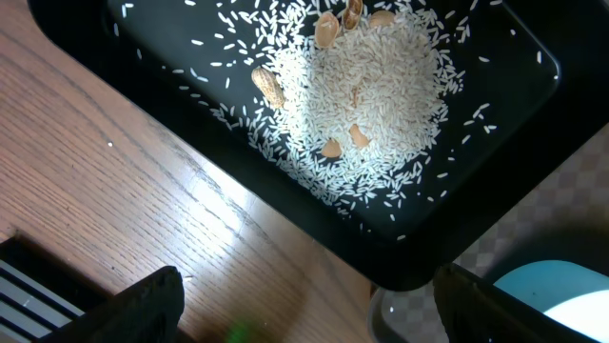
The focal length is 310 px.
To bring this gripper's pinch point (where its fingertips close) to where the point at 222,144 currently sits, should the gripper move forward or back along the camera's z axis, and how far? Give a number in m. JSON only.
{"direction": "forward", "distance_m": 0.099}

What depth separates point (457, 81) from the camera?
195 mm

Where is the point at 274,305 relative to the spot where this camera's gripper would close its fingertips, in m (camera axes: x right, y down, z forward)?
(-0.026, 0.075, 0.157)

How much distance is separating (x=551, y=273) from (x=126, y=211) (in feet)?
1.020

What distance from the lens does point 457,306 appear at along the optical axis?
83 mm

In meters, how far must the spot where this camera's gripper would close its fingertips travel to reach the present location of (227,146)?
0.125

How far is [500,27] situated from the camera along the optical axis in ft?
0.609

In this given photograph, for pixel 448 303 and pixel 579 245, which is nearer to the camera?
pixel 448 303

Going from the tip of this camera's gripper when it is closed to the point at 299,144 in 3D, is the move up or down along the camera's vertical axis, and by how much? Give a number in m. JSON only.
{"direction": "up", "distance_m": 0.052}

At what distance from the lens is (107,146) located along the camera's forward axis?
213 millimetres

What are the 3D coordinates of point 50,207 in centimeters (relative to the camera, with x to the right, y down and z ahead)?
(-19.1, 2.6, 22.8)

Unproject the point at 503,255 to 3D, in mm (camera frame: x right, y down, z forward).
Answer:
(150, 64, 234)

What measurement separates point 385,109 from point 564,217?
0.159 m

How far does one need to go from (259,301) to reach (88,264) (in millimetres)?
139

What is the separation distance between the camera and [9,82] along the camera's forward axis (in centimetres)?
20.0

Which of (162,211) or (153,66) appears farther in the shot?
(162,211)

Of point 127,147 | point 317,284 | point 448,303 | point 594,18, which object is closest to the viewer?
point 448,303

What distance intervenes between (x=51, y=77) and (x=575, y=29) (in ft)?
1.036

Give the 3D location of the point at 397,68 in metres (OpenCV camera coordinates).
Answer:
(0.055, -0.063, 0.187)

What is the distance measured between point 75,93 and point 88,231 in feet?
0.337

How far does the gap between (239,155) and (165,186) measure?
0.067 meters

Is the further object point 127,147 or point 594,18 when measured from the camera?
point 127,147

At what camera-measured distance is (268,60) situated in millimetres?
192

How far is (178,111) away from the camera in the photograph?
18.6 centimetres

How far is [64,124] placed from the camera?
209mm

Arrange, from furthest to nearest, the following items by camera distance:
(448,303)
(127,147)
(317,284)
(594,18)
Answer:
(317,284), (127,147), (594,18), (448,303)

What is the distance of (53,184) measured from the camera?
8.76 inches
